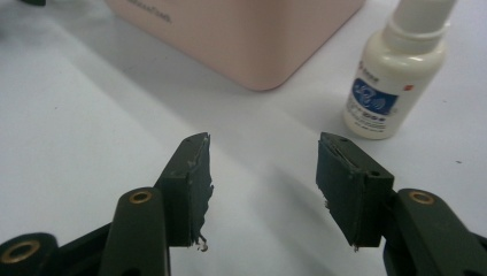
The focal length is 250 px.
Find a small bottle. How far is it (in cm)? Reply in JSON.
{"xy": [403, 55], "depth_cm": 9.6}
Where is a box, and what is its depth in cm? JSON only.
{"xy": [253, 37], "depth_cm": 13.0}
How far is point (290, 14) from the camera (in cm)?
12.7
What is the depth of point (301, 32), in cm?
14.5
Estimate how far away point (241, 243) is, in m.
0.118
